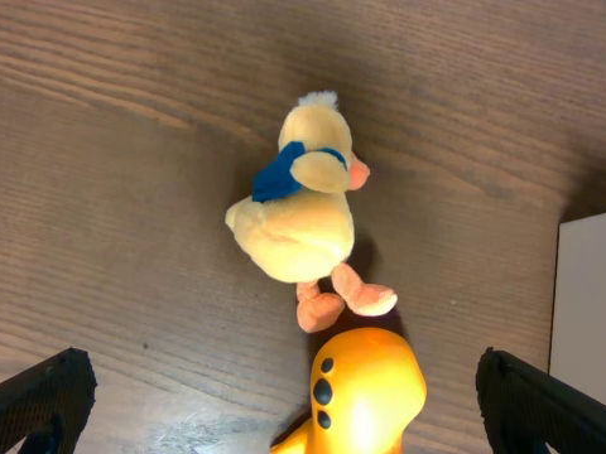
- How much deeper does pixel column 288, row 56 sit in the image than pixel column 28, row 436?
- 9.3 inches
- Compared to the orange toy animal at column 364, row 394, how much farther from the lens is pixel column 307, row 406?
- 2.1 inches
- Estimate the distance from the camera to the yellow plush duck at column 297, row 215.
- 9.0 inches
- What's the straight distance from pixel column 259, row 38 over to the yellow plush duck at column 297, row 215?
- 6.5 inches
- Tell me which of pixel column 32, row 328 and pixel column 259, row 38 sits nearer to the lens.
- Pixel column 32, row 328
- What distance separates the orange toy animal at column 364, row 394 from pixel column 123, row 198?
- 8.0 inches
